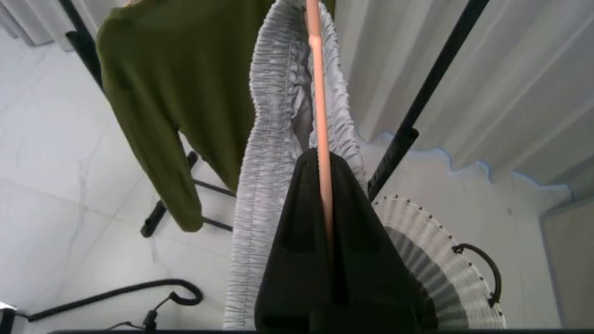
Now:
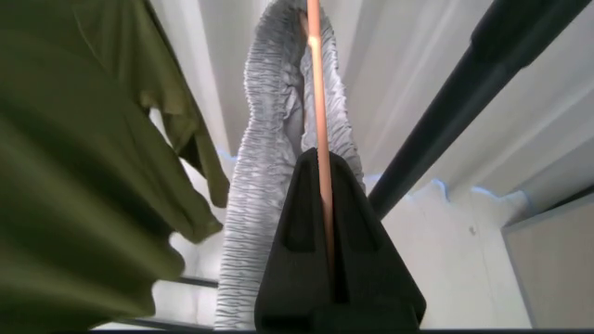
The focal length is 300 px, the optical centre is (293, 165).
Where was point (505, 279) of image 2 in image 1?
[536, 258]
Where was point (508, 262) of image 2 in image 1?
[541, 244]
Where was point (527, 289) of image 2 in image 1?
[557, 270]
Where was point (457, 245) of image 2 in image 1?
[492, 221]
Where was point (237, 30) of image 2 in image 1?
out of view
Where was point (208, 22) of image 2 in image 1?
out of view
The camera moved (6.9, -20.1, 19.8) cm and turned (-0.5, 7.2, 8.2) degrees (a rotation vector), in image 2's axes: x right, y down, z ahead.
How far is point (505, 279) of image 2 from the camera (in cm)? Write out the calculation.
Same point in image 1: (536, 258)
Lens distortion: too large to triangulate
Depth by eye ≈ 112.6 cm
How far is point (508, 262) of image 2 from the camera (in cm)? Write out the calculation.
Same point in image 1: (541, 244)
Lens distortion: too large to triangulate
Depth by eye ≈ 116.8 cm
